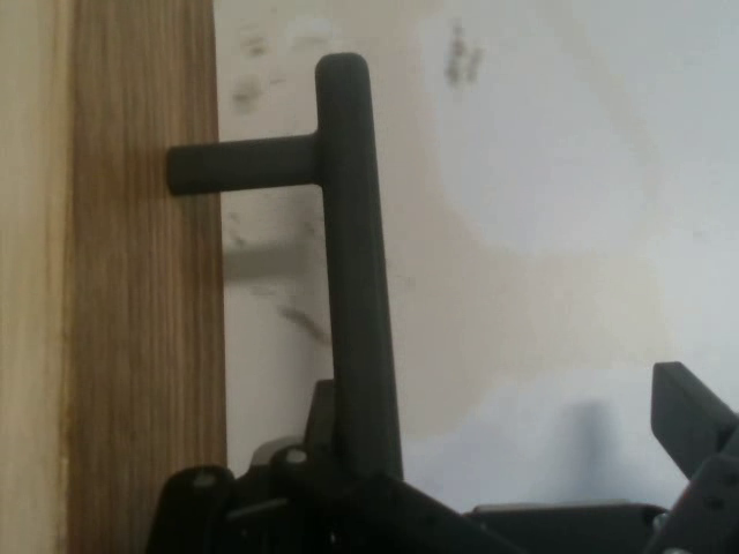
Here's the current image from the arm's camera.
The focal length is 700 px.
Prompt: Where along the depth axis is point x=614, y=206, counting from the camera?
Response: It's roughly 248 mm from the lens.

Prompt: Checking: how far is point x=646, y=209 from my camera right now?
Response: About 246 mm from the camera.

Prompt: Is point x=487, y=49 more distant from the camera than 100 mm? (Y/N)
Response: Y

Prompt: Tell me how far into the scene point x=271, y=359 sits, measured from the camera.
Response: I'd estimate 244 mm.

